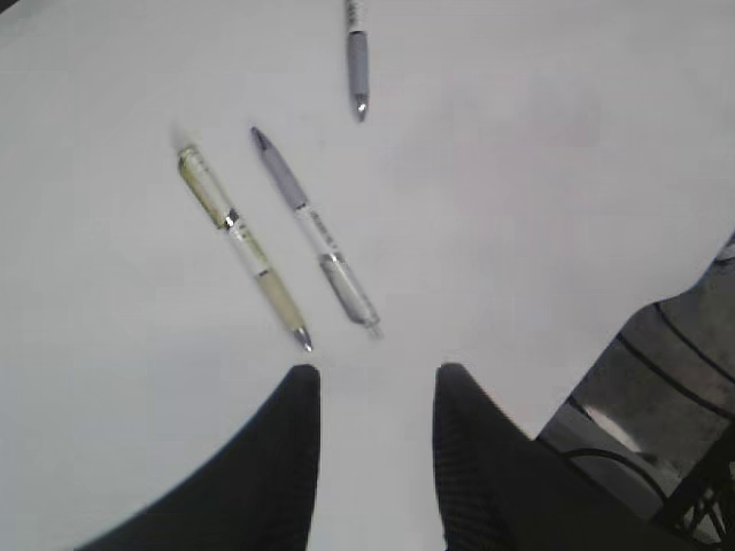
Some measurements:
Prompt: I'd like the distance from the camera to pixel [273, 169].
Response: about 33.2 cm

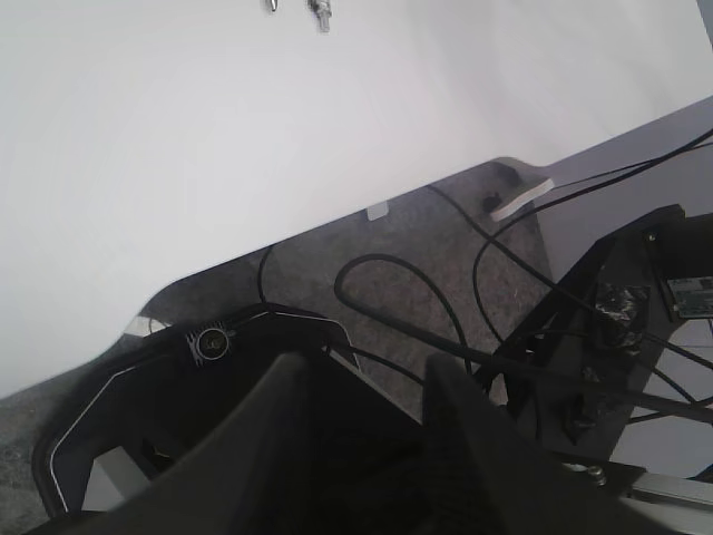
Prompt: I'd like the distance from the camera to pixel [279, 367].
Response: about 11.0 cm

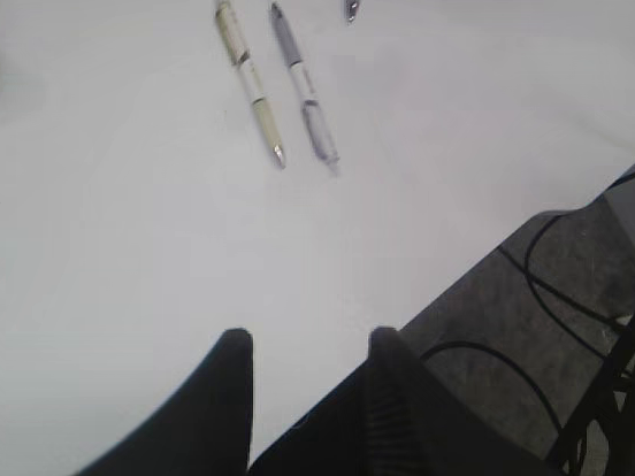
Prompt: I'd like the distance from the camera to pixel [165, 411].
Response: about 8.6 cm

